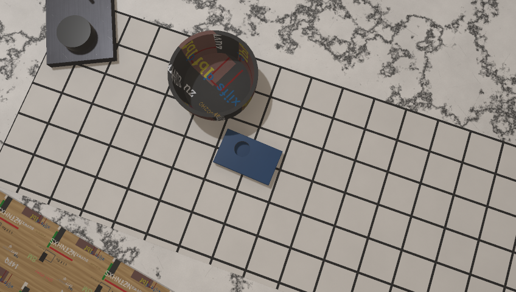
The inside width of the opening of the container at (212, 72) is 8 cm.
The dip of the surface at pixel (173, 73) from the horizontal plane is 83 degrees.
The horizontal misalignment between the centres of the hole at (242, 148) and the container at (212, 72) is 8 cm.
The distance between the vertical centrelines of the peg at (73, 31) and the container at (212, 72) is 16 cm.
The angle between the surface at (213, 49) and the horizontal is 79 degrees.
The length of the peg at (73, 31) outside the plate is 1 cm.
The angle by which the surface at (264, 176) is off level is 0 degrees.
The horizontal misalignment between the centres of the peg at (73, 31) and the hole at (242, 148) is 22 cm.
